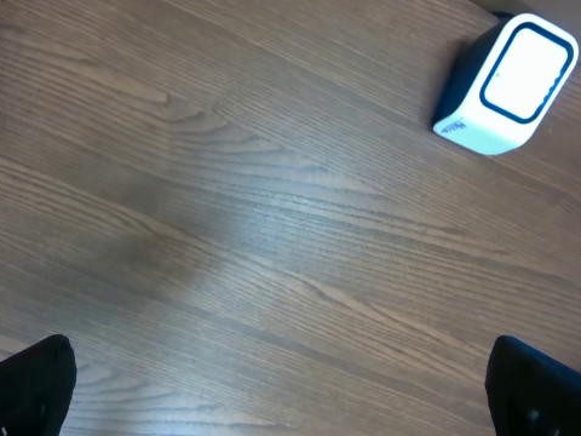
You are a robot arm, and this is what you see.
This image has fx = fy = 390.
point <0, 343> or point <499, 360> in front:
point <499, 360>
point <257, 418> depth:
429 mm
foreground pick, point <53, 154> vs point <489, 374>:
point <489, 374>
depth reading for point <116, 118>:
387 mm
